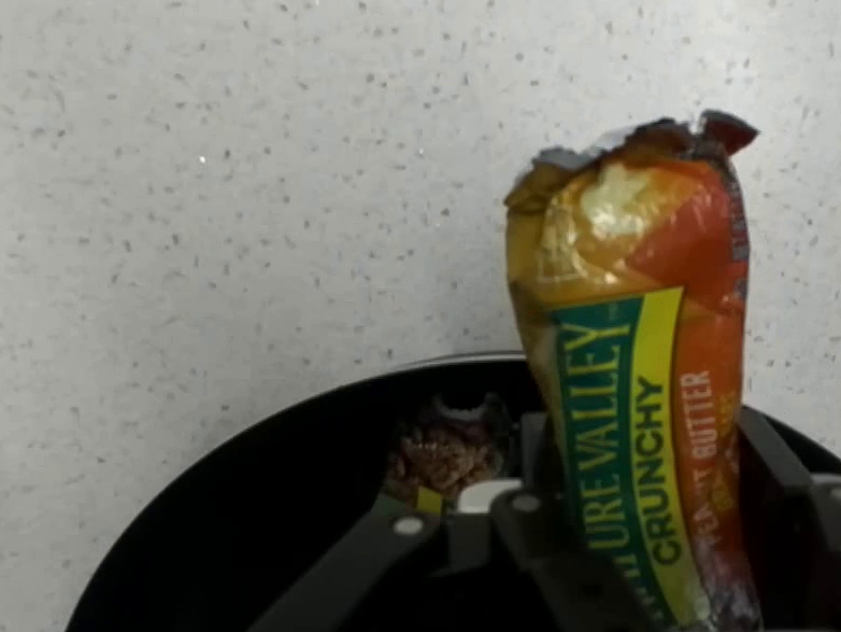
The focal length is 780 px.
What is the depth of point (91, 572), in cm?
28.1
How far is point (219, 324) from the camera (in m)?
0.257
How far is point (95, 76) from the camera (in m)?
0.238
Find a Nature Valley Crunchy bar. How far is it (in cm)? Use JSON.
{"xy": [627, 238], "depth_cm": 12.7}
